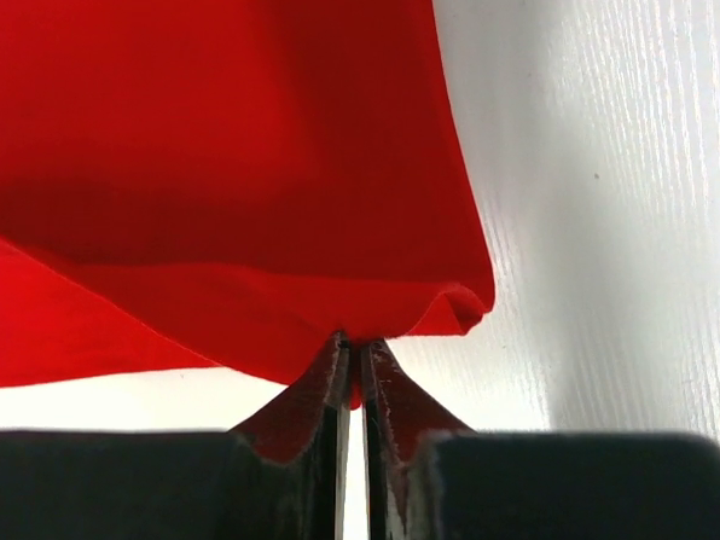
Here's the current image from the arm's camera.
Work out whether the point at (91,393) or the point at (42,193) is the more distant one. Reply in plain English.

Between the point at (91,393) and the point at (42,193), the greater distance from the camera belongs to the point at (91,393).

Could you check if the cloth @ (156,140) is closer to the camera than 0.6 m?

Yes.

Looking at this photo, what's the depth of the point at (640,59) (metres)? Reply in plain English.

The point at (640,59) sits 0.187 m from the camera.

